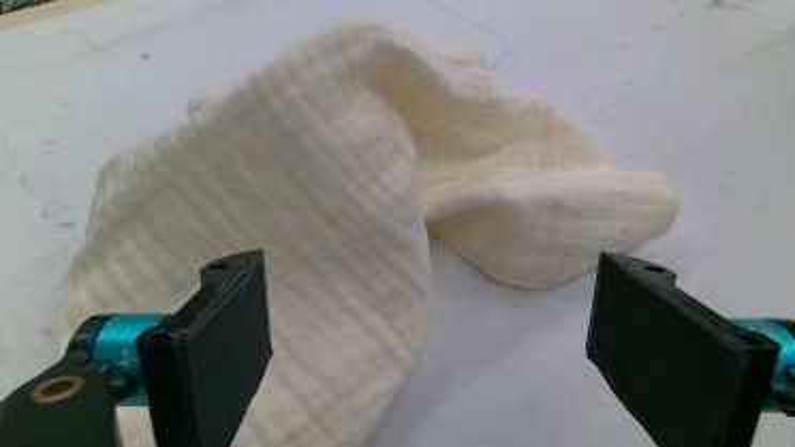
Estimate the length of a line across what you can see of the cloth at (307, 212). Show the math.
Physical span ≈ 10.3 cm
Edge pixels: (218, 91), (413, 357)
Apparent span = √((413 − 218)² + (357 − 91)²) = 330 px
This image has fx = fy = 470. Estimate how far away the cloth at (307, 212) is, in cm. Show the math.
Depth = focal length × physical span / apparent span = 470 × 10.3 / 330 = 14.7 cm
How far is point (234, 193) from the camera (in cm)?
14.2
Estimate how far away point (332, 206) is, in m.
0.146
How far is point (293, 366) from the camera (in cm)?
14.4
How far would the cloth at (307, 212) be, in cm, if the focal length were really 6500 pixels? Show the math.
Depth = focal length × physical span / apparent span = 6500 × 10.3 / 330 = 202.9 cm
